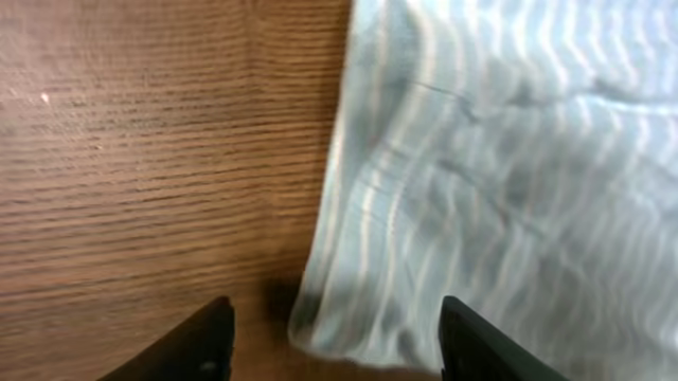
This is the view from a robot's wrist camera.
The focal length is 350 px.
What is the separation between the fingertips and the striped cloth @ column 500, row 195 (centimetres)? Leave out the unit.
7.7

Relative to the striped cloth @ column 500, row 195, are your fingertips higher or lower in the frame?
lower

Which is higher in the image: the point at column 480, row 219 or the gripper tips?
the point at column 480, row 219

